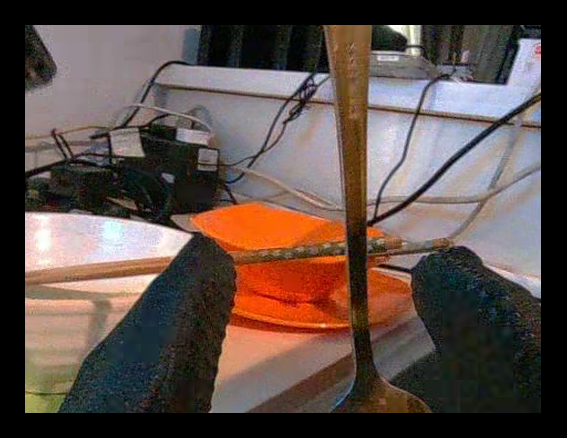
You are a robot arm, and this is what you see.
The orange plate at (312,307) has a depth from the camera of 0.383 metres.
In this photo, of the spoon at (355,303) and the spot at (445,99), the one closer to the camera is the spoon at (355,303).
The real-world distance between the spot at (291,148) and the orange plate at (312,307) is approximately 0.332 metres.
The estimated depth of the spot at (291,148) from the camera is 0.662 metres.
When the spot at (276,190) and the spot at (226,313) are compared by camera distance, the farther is the spot at (276,190).
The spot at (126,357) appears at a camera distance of 0.065 metres.
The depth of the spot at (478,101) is 0.489 metres.
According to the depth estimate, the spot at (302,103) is 0.592 metres from the camera.
